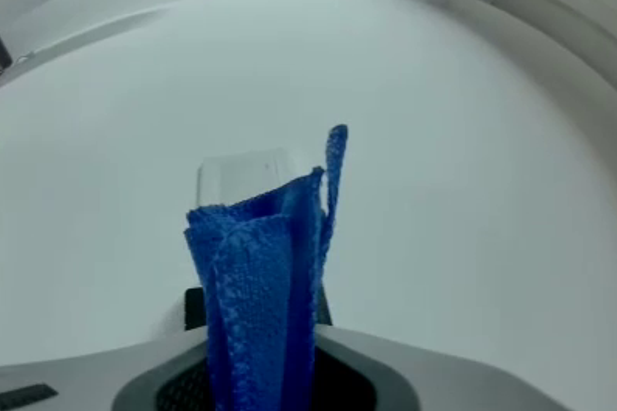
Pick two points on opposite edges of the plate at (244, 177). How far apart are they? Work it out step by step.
True size ≈ 8.9 cm
Edge pixels: (196, 184), (298, 170)
Size in pixels = sqrt((298 - 196)^2 + (184 - 170)^2) = 103 px
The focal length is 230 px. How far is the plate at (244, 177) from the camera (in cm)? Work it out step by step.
Depth = focal length * true size / size in pixels = 230 * 8.9 / 103 = 19.9 cm
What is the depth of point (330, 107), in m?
0.27
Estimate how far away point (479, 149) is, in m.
0.23
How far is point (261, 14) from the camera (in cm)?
53.9
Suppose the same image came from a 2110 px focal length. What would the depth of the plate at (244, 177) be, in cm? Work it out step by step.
Depth = focal length * true size / size in pixels = 2110 * 8.9 / 103 = 182.3 cm
